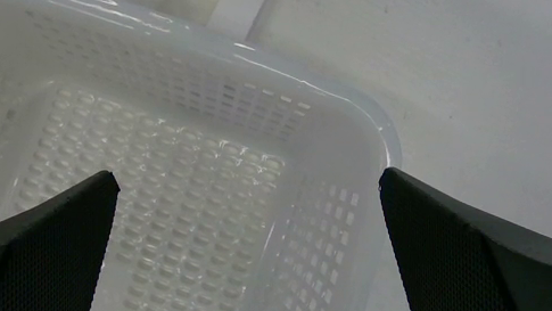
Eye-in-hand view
Prompt: How far are the gripper fingertips from the basket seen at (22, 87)?
Response: About 220 millimeters

